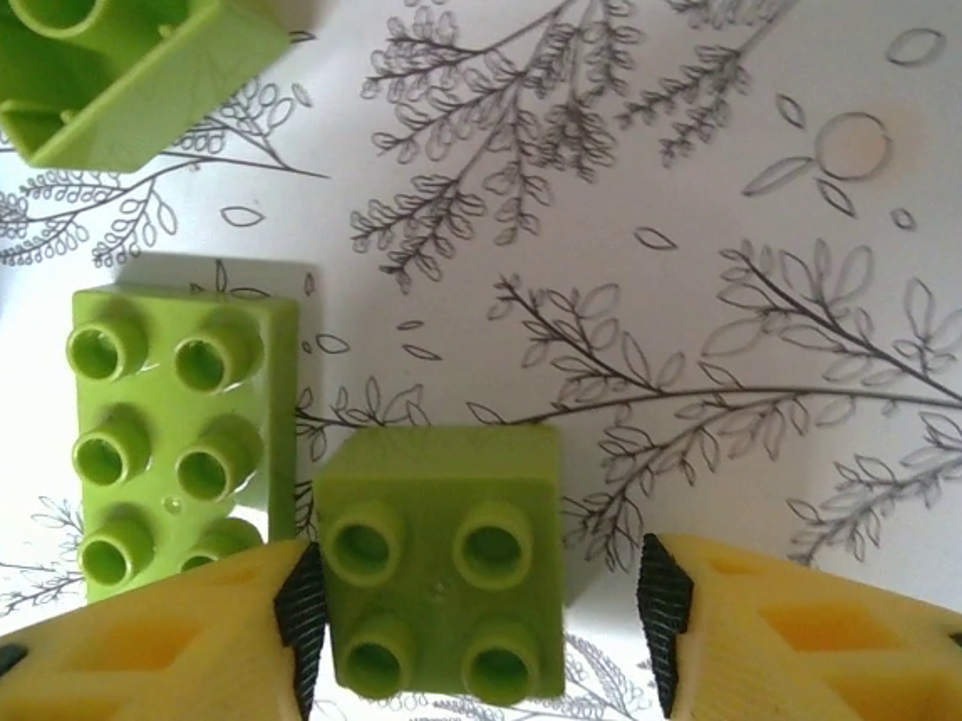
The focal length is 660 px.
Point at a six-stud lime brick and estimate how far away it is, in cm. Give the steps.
Position in the image: (188, 445)
Opposite edges: (74, 445), (295, 445)
Span in the image = 295 - 74 = 221 px
Actual span ≈ 3.1 cm
Distance = focal length * actual span / span in the image = 660 * 3.1 / 221 = 9.3 cm
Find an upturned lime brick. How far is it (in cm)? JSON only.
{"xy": [104, 25], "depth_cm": 7.5}
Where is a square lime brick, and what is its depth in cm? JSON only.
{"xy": [439, 589], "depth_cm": 8.6}
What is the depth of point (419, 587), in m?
0.086
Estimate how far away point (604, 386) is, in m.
0.096
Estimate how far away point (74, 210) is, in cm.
10.3
